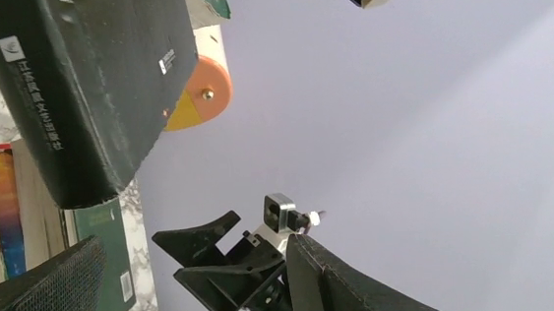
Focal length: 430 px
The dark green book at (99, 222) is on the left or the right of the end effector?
left
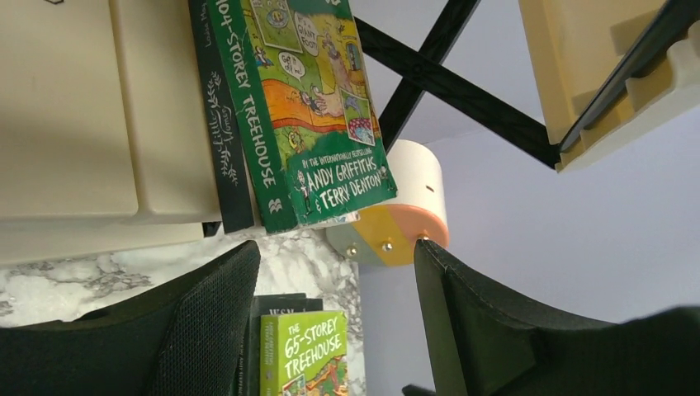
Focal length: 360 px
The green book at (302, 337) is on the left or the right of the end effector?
left
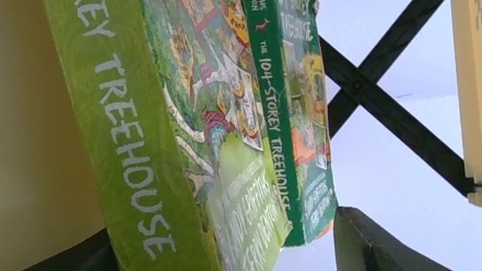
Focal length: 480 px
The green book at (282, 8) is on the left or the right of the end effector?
right
